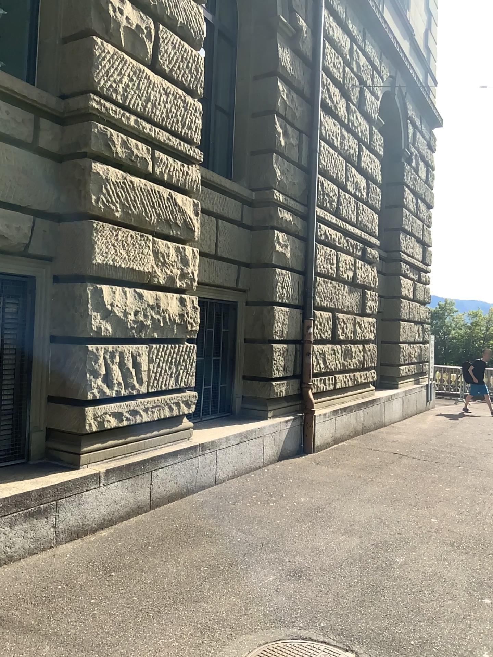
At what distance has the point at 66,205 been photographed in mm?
4633

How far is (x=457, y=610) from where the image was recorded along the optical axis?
3.48m

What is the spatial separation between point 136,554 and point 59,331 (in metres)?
1.90

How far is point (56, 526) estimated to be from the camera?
401 centimetres

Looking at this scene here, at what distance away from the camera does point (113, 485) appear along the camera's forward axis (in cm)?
455

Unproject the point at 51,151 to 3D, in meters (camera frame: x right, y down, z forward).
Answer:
(-1.62, -1.42, 4.59)

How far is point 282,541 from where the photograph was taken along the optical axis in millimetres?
4418

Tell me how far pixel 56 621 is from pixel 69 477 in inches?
49.3

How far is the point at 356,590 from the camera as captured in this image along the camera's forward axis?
144 inches

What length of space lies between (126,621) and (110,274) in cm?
267

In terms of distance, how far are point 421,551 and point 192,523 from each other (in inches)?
73.5

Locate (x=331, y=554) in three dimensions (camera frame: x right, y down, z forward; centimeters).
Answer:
(66, 180, 424)

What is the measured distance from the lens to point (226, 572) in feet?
12.4

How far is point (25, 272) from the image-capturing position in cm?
436

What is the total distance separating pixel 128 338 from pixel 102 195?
1264 mm

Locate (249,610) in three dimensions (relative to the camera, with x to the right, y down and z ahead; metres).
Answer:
(0.02, 1.74, 3.30)

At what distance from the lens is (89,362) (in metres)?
4.55
